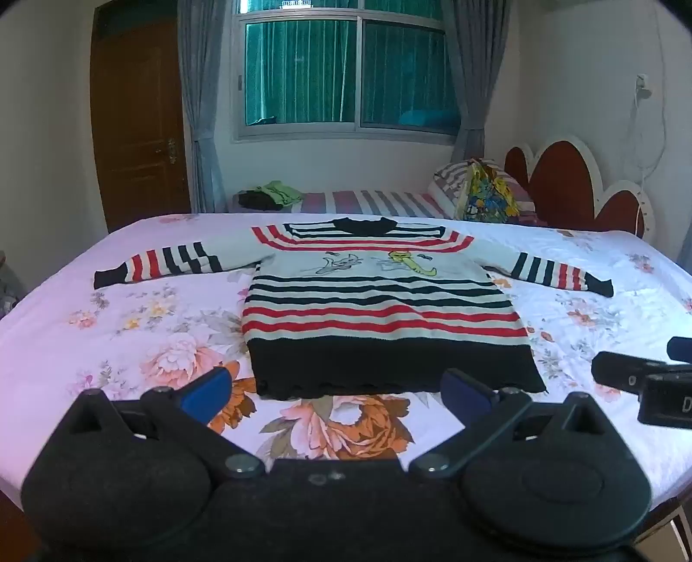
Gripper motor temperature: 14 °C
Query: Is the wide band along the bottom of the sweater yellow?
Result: No, it is black.
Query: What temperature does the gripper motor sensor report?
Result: 14 °C
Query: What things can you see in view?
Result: Sweater, bed, floral sheet, window, curtains, door, pillow, headboard, gripper.
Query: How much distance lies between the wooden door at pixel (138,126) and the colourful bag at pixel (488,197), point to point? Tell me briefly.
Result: About 2.32 metres, straight-line.
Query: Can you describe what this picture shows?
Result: A striped long-sleeved sweater lies spread out on a floral bedsheet in a bedroom, with dark gripper parts in the foreground and a window and door behind.
